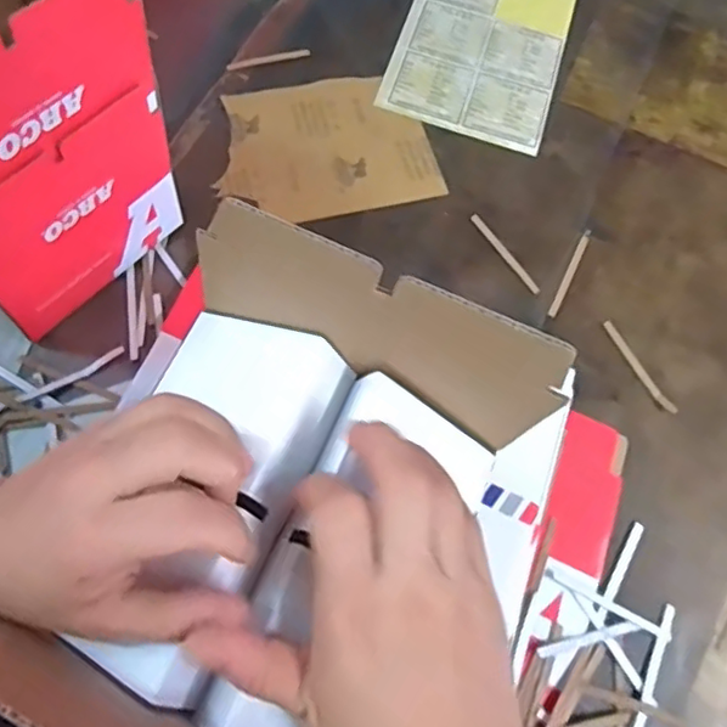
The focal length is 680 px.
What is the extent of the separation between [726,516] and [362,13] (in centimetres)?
60.6

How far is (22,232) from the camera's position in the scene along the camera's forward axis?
17.48 inches

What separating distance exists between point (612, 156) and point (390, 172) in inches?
9.21

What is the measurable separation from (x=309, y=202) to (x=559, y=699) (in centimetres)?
44.8

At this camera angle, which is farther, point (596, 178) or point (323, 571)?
point (596, 178)

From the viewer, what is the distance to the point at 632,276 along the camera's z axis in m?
0.690

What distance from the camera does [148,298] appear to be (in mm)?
597

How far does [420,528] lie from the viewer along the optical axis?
0.278 m

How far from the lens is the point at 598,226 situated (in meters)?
0.700

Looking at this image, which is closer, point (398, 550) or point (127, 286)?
point (398, 550)

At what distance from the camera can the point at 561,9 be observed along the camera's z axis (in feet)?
2.552

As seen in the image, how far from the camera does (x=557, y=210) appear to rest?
2.285 feet

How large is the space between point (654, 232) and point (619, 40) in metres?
0.242

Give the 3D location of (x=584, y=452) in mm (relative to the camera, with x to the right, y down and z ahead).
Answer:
(178, 69, 614)

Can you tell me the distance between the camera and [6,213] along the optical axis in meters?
0.417

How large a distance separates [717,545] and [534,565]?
0.158m

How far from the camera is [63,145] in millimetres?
412

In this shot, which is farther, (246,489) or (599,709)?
(599,709)

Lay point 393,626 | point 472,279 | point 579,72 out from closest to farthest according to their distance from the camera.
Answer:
1. point 393,626
2. point 472,279
3. point 579,72

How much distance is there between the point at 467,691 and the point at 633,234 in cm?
54.9

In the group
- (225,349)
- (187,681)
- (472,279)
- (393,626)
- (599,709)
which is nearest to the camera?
(393,626)

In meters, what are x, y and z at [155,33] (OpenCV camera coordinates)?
(-0.226, -0.359, 0.674)

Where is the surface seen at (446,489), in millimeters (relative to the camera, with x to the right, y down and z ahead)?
(31, 49, 295)
